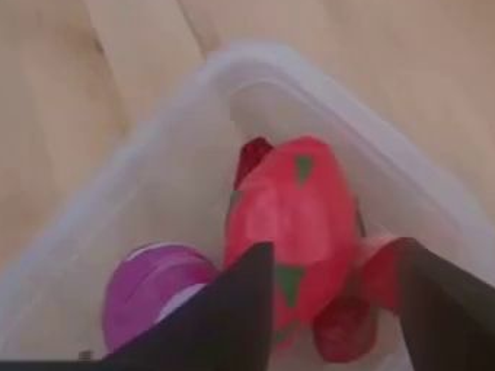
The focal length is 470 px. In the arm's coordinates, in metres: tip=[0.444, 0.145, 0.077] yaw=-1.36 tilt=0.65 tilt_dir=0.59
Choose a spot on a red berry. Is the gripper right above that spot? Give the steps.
Red berry: pixel (347, 320)
Spot straight below the gripper: (369, 266)
Error right in the picture ≈ -0.009 m
Error up in the picture ≈ -0.019 m
Picture right, in the arm's axes = (cos(yaw), sin(yaw)) = (cos(-1.36), sin(-1.36)) = (0.209, -0.978)
Picture up, in the arm's axes = (-sin(yaw), cos(yaw)) = (0.978, 0.209)
Move = error right × picture right + error up × picture up = -0.009 × (0.209, -0.978) + (-0.019) × (0.978, 0.209) = (-0.020, 0.005) m
Goal = tip + move = (0.444, 0.145) + (-0.020, 0.005) = (0.424, 0.150) m
Distance to move = √((-0.020)² + 0.005²) = 0.021 m
Lined up (within 0.02 m)? 0.021 ≥ 0.02, so no
